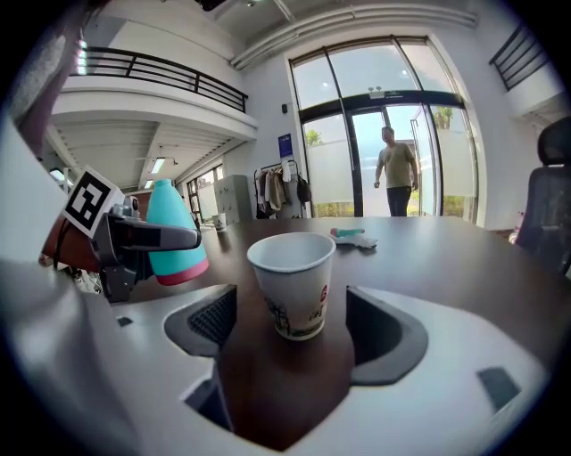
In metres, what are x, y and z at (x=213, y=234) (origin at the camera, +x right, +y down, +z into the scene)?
(-0.345, 0.059, 0.581)

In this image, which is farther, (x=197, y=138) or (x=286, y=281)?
(x=197, y=138)

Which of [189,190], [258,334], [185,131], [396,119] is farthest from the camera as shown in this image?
[189,190]

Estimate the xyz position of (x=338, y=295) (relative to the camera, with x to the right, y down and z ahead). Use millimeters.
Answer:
(69, 99, 161)

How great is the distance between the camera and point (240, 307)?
15.9 centimetres

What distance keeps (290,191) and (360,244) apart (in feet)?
8.205

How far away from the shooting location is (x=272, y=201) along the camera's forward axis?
2451 millimetres

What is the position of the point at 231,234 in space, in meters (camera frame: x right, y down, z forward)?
(-0.239, 0.054, 0.548)

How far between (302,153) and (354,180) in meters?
1.151

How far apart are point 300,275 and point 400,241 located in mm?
324

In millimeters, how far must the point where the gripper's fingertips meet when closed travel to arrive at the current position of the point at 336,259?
182

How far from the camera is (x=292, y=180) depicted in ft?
8.574

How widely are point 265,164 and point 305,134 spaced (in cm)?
109.6

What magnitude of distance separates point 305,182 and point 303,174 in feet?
1.467

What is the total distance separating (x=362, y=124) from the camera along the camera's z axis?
1.967m

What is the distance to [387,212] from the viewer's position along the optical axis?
7.075 ft

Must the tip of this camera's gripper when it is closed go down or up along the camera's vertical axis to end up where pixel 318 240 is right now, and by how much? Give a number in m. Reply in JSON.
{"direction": "up", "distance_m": 0.034}

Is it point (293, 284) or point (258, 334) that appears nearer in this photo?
point (293, 284)

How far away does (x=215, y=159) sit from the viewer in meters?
3.776

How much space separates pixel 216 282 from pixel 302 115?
328.4 centimetres

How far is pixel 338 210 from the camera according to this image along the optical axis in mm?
2632

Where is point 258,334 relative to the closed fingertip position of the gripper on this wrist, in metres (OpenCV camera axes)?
(-0.024, 0.068, 0.012)

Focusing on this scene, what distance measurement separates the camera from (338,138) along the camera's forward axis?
89.19 inches

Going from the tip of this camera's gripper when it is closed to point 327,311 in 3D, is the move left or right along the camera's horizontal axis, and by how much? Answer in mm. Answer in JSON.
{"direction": "right", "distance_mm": 55}

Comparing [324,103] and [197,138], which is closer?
[324,103]

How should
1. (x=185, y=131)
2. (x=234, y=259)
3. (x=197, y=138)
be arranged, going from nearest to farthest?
(x=234, y=259), (x=185, y=131), (x=197, y=138)

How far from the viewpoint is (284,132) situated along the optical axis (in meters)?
2.465
